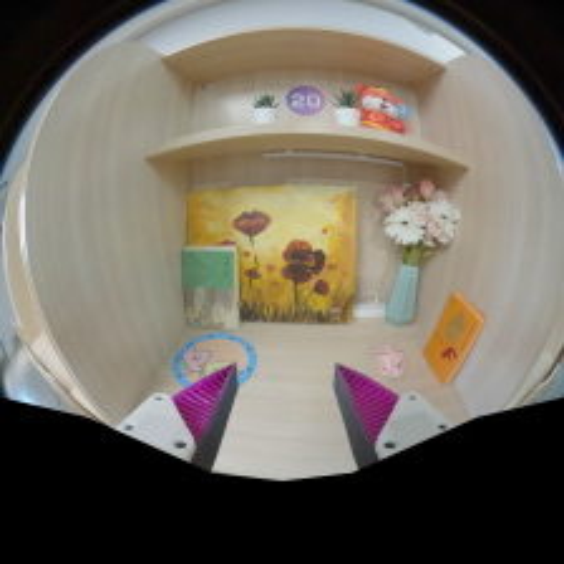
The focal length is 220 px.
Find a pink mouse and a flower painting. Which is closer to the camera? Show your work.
Pink mouse: at (391, 358), depth: about 44.6 cm
Flower painting: at (295, 245), depth: about 59.8 cm
Depths: 44.6 < 59.8
Closer: pink mouse
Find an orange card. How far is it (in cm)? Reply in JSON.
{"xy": [459, 326], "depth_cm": 35.6}
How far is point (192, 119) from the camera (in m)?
0.51
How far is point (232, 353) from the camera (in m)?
0.54
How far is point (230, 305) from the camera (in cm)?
61.2
